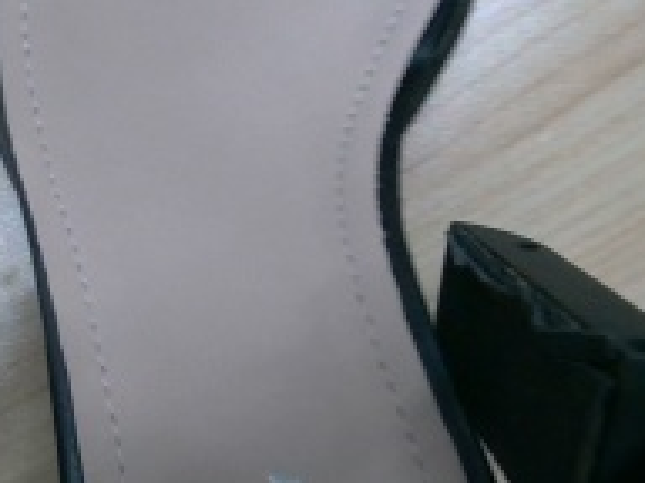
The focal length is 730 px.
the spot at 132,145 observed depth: 10.3 cm
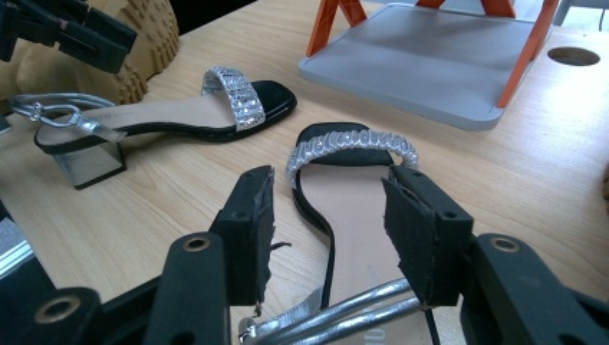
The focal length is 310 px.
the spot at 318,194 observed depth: 24.0 cm
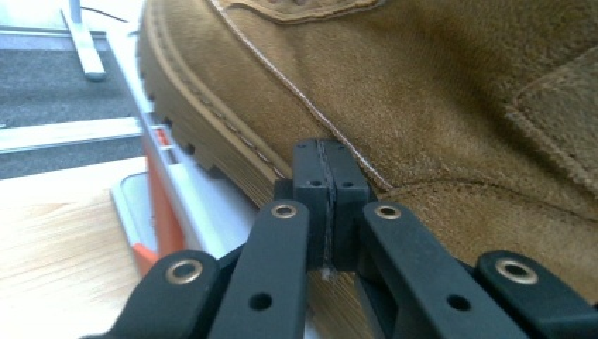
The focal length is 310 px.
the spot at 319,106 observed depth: 12.9 cm
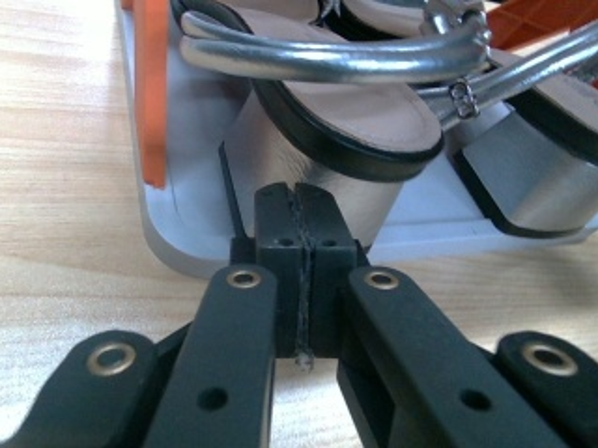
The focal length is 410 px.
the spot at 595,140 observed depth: 15.6 cm
